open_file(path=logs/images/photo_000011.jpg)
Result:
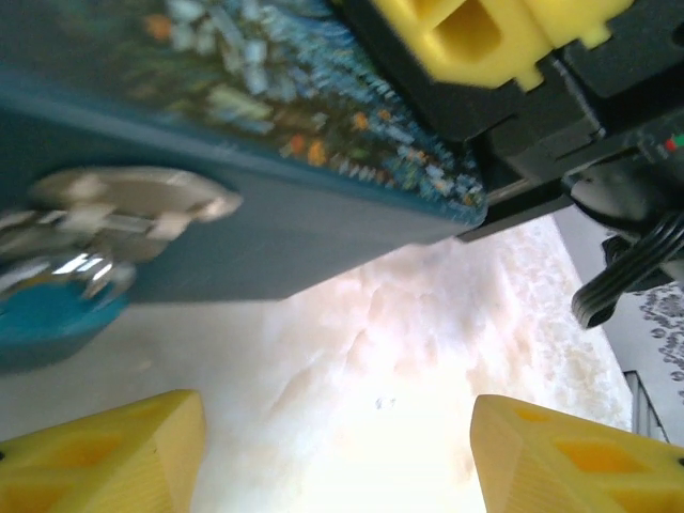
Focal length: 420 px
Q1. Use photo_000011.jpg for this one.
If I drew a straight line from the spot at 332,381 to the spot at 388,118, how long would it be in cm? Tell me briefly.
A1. Close to 10.1 cm.

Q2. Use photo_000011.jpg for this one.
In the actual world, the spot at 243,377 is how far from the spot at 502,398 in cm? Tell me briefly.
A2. I get 7.3 cm.

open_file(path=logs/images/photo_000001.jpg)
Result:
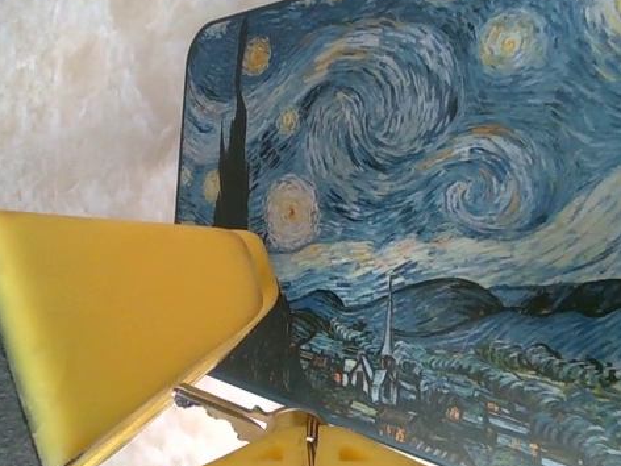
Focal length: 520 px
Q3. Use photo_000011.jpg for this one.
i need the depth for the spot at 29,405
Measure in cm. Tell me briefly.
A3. I'd estimate 8.6 cm.

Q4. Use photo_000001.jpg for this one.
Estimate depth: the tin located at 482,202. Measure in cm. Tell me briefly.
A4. Close to 12.3 cm.

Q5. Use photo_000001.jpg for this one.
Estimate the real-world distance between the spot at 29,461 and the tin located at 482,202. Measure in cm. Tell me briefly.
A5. approx 10.4 cm

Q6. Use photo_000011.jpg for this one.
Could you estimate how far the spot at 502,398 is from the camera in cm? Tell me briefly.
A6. Maybe 8.7 cm.

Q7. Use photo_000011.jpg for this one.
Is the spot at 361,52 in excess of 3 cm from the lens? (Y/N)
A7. Y.

